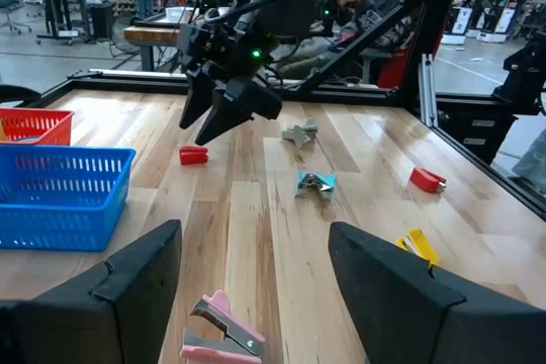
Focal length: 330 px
[request] Quick one: left or right to back the gripper off from the blue basket at 35,197?
[reply] right
[request] On screen, must the pink staple remover move down or up to reach the blue basket at 35,197?
[reply] up
[request] Which way, closer to the camera or farther from it, must the blue basket at 35,197 be carried to arrive at the pink staple remover?
[reply] closer
[request] The blue basket at 35,197: which way does the pink staple remover have to move to get there, right or left?
[reply] left
